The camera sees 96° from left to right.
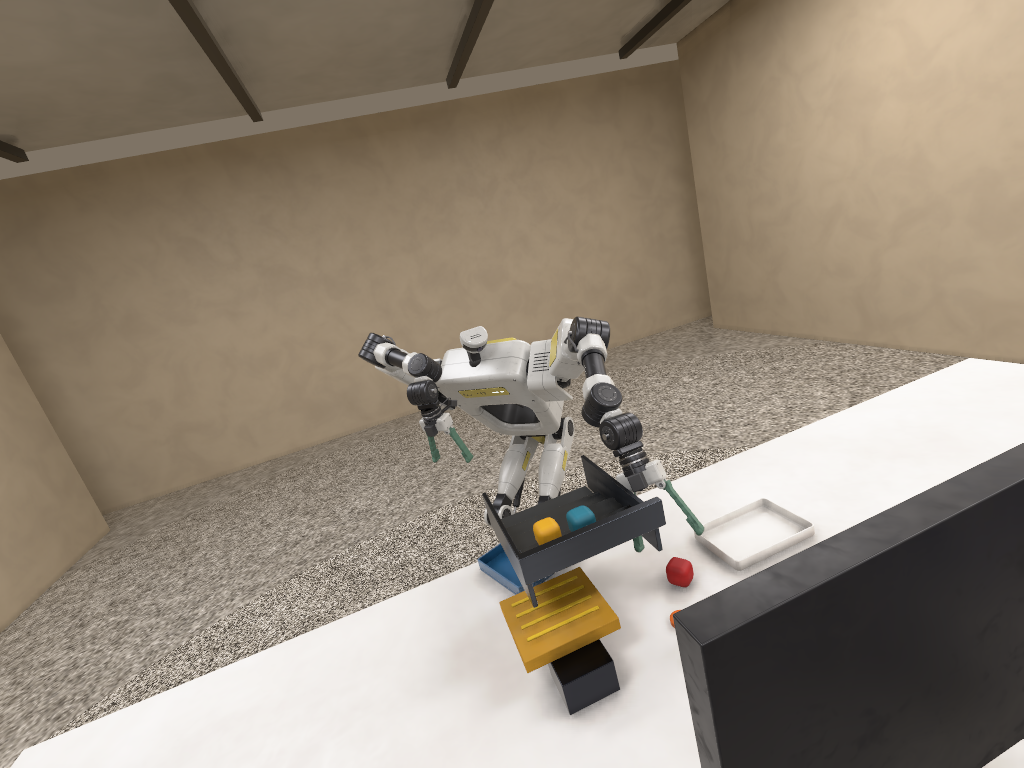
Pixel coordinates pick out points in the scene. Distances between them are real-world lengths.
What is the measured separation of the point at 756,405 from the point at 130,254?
574.8cm

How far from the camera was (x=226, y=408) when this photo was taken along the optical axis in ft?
16.208

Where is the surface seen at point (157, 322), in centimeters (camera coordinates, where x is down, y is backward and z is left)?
(-61.2, -461.0, 352.9)

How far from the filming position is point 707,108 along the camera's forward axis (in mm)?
4867

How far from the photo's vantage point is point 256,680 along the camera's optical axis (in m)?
1.062

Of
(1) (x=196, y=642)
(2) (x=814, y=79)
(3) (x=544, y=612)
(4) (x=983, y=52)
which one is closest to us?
(3) (x=544, y=612)

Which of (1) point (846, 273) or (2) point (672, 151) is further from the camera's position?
(2) point (672, 151)

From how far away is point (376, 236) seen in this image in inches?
198.29

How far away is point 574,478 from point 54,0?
370.8 cm

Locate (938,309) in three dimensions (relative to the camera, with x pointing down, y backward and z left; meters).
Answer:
(-0.553, -3.440, -3.168)

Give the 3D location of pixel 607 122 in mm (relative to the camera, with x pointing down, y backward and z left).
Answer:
(-3120, -5526, -1140)

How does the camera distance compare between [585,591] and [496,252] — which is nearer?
[585,591]

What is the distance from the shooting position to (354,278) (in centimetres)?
505.5

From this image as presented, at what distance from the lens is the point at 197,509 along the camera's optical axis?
428.7 cm

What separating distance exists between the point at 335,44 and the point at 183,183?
2.303 metres

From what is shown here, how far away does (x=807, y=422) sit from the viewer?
304.6 centimetres

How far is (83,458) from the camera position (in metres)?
4.654

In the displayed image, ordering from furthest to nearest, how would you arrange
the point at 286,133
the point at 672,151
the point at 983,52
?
the point at 672,151, the point at 286,133, the point at 983,52

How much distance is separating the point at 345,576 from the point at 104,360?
3.805 m

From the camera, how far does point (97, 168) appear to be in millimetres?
4244

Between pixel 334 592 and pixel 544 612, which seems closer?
pixel 544 612

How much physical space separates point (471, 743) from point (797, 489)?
39.15 inches

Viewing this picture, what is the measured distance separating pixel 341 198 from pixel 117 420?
3.195 m
